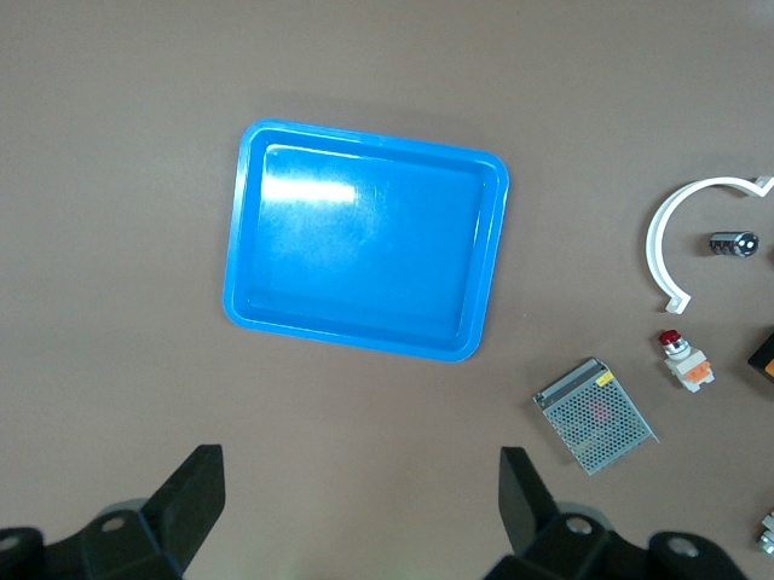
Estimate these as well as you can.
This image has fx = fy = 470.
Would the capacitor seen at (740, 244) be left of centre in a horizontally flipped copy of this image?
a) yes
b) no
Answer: a
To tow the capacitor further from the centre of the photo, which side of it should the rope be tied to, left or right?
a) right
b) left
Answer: a
